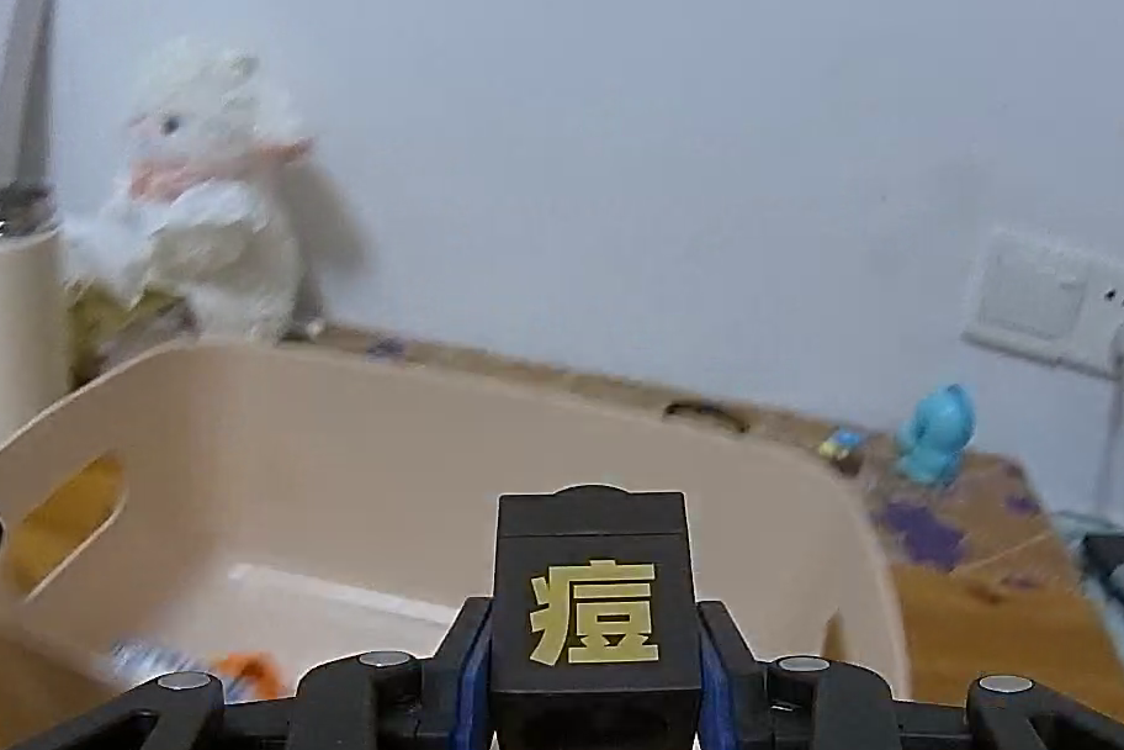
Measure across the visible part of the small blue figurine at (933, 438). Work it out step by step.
Real span ≈ 7.5 cm
Opposite edges: (915, 483), (956, 383)
Apparent span = sqrt((956 - 915)^2 + (483 - 383)^2) = 108 px
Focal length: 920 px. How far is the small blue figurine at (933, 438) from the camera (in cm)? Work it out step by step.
Depth = focal length * real span / apparent span = 920 * 7.5 / 108 = 63.9 cm
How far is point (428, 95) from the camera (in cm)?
63.0
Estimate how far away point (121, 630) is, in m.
0.34
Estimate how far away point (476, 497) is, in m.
0.39
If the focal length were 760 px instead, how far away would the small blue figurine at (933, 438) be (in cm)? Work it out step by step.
Depth = focal length * real span / apparent span = 760 * 7.5 / 108 = 52.8 cm
